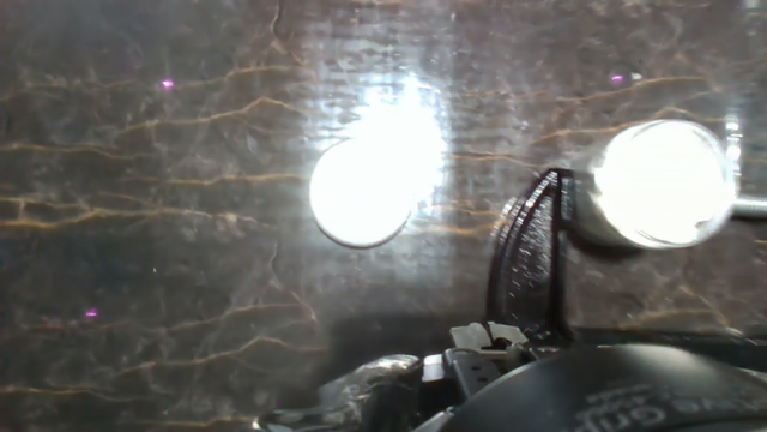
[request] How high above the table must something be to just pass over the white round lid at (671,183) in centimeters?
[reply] 8
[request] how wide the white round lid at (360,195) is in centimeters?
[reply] 6
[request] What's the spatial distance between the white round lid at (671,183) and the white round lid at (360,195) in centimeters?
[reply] 16
